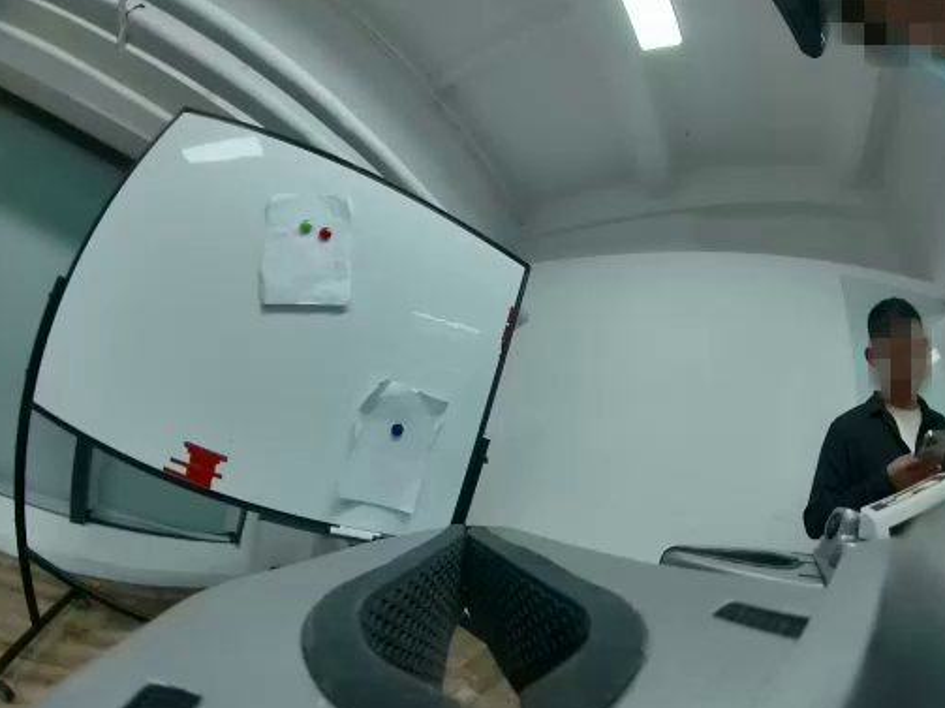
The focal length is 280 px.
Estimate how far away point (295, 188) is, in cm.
57.1
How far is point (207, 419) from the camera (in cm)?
48.7
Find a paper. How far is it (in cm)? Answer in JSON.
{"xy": [399, 419], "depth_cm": 68.7}
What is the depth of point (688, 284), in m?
1.317
